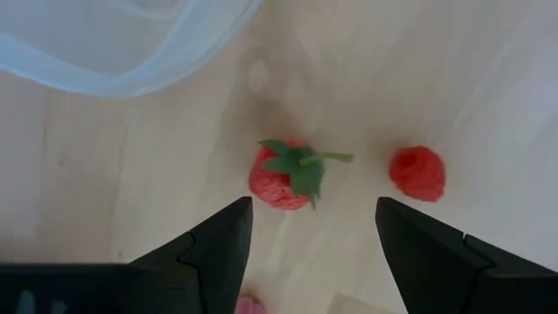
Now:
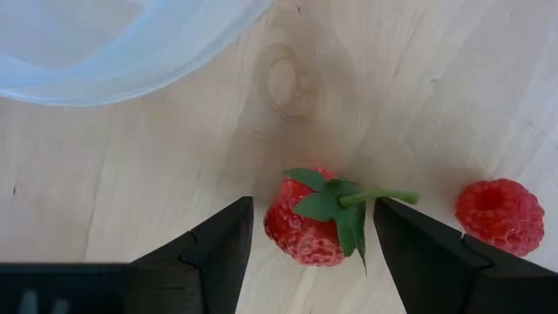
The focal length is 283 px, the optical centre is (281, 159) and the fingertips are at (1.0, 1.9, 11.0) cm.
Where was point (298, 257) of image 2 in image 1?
[269, 201]
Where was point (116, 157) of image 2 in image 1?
[135, 136]
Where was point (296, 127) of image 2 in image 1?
[270, 108]
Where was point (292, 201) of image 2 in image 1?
[265, 161]
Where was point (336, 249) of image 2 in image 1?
[296, 195]
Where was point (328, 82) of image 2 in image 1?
[293, 75]
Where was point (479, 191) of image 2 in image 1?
[402, 155]
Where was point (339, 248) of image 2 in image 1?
[297, 194]
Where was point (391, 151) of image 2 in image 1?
[341, 125]
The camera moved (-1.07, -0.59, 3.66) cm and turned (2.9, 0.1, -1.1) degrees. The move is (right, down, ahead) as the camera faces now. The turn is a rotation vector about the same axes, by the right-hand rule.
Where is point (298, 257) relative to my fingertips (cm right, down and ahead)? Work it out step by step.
Match in image 1: (269, 201)
Lens distortion: small
Without the rotation = (269, 201) rotated by (-2.9, -0.1, 1.1) degrees = (267, 216)
Parallax in y = 216 - 257 = -41 px
Pixels from centre = 216 - 159 = 57 px
Depth = (focal length * move down - pixels from centre * move ahead) / parallax = (283 * (-0.59) - 57 * 3.66) / (-41) = (-166.97 - 208.62) / (-41) = -375.59 / (-41) = 9.2 cm
Right of the camera = (x - centre x) * depth / focal length = (298 - 281) * 9.2 / 283 = 0.6 cm
Down from the camera = (y - centre y) * depth / focal length = (257 - 159) * 9.2 / 283 = 3.2 cm
From the fingertips = (right, down, depth) - fingertips = (0.6, 3.2, 9.2) - (1.0, 1.9, 11.0) = (-0.4, 1.3, -1.8) cm
Would closing now pinch that exact spot? yes
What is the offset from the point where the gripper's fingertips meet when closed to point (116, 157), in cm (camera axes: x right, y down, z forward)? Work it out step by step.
Match in image 1: (135, 136)
Lens distortion: small
Without the rotation = (135, 136) rotated by (-2.9, -0.1, 1.1) degrees = (135, 148)
Parallax in x = 135 - 116 = 19 px
Pixels from centre = 135 - 281 = -146 px
Depth = (focal length * move right - pixels from centre * move ahead) / parallax = (283 * (-1.07) - (-146) * 3.66) / 19 = (-302.81 - (-534.36)) / 19 = 231.55 / 19 = 12.2 cm
Right of the camera = (x - centre x) * depth / focal length = (116 - 281) * 12.2 / 283 = -7.1 cm
Down from the camera = (y - centre y) * depth / focal length = (157 - 159) * 12.2 / 283 = -0.1 cm
From the fingertips = (right, down, depth) - fingertips = (-7.1, -0.1, 12.2) - (1.0, 1.9, 11.0) = (-8.1, -2.0, 1.2) cm
Would closing now pinch that exact spot? no
